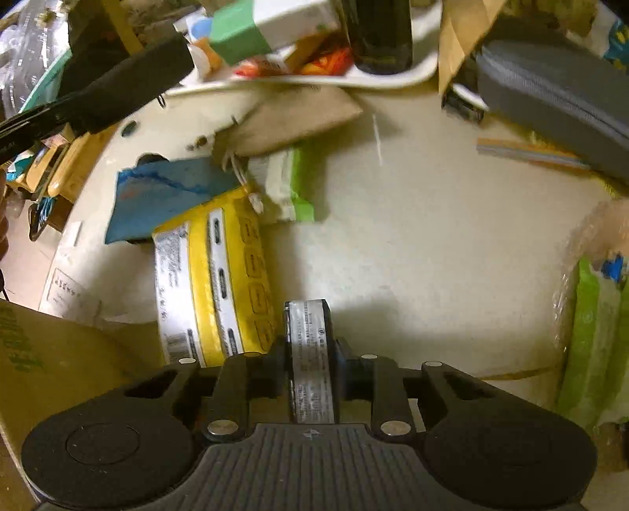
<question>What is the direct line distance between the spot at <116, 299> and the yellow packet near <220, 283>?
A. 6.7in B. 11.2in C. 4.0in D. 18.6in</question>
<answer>A. 6.7in</answer>
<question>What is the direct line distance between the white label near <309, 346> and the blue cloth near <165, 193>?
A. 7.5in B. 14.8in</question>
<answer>A. 7.5in</answer>
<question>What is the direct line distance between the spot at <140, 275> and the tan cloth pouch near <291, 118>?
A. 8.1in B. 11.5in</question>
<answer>A. 8.1in</answer>
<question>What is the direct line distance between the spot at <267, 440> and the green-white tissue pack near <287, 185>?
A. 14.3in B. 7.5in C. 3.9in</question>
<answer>B. 7.5in</answer>
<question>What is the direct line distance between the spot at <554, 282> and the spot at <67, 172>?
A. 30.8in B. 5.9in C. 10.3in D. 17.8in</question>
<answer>A. 30.8in</answer>
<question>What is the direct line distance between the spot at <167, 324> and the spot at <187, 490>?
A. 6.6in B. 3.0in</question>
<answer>A. 6.6in</answer>
